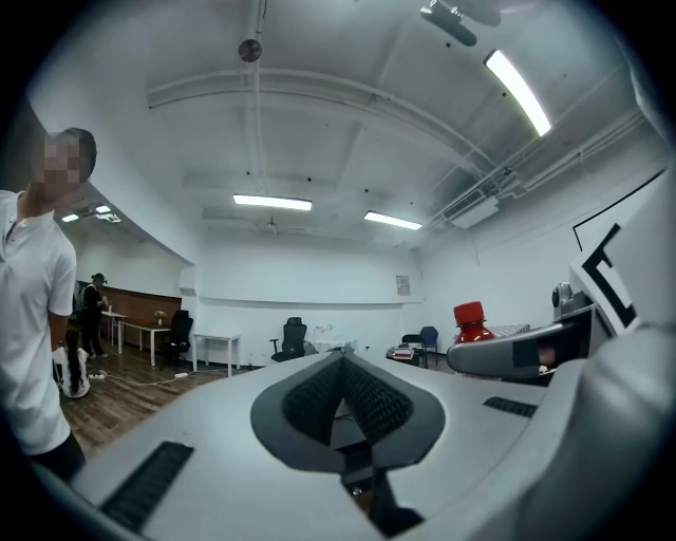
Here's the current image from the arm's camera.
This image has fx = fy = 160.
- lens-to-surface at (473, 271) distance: 10.3 ft.
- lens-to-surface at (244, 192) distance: 9.2 ft.
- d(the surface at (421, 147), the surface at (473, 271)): 9.5 ft.
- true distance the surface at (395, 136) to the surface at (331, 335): 11.4 ft.
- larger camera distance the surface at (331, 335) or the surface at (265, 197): The surface at (331, 335).
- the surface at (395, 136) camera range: 6.2 ft.
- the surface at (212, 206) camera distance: 9.5 ft.
